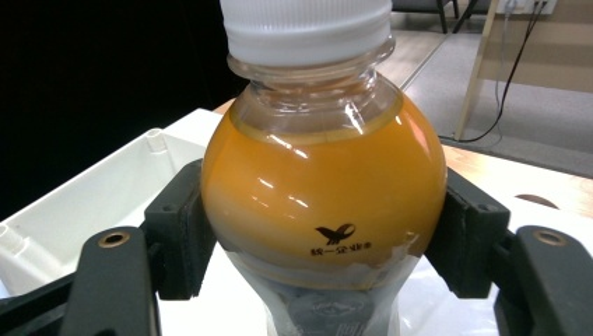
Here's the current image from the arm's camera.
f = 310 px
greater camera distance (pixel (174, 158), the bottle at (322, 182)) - pixel (174, 158)
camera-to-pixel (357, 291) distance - 75 millimeters
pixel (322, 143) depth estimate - 63 millimeters
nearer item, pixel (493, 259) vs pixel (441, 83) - pixel (493, 259)
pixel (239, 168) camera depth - 68 millimeters
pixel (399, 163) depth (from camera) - 65 millimeters
